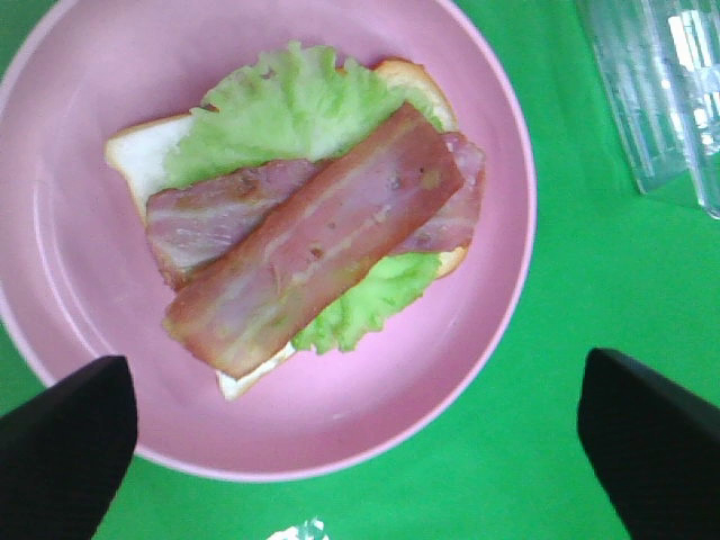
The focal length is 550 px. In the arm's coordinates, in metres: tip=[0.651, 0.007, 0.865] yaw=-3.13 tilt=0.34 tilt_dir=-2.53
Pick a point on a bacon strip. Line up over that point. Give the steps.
Bacon strip: at (245, 304)
Spot straight below the gripper: (281, 286)
Error right in the image ≈ -0.013 m
Error up in the image ≈ -0.006 m
Image right, in the arm's axes = (cos(yaw), sin(yaw)) = (cos(-3.13), sin(-3.13)) = (-1.000, -0.012)
Image up, in the arm's axes = (-sin(yaw), cos(yaw)) = (0.012, -1.000)
Move = error right * image right + error up * image up = -0.013 * (-1.000, -0.012) + (-0.006) * (0.012, -1.000) = (0.013, 0.006) m
New position = tip + move = (0.651, 0.007) + (0.013, 0.006) = (0.664, 0.013) m
Distance to move = sqrt(0.013^2 + 0.006^2) = 0.014 m
Lined up before the move (within 0.02 m)? 0.014 < 0.02, so yes
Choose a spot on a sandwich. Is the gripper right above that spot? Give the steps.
Sandwich: at (308, 199)
Spot straight below the gripper: (281, 286)
Error right in the image ≈ 0.010 m
Error up in the image ≈ 0.033 m
Image right, in the arm's axes = (cos(yaw), sin(yaw)) = (cos(-3.13), sin(-3.13)) = (-1.000, -0.012)
Image up, in the arm's axes = (-sin(yaw), cos(yaw)) = (0.012, -1.000)
Move = error right * image right + error up * image up = 0.010 * (-1.000, -0.012) + 0.033 * (0.012, -1.000) = (-0.010, -0.033) m
New position = tip + move = (0.651, 0.007) + (-0.010, -0.033) = (0.641, -0.026) m
Distance to move = sqrt((-0.010)^2 + (-0.033)^2) = 0.034 m
Lined up (within 0.02 m)? 0.034 >= 0.02, so no
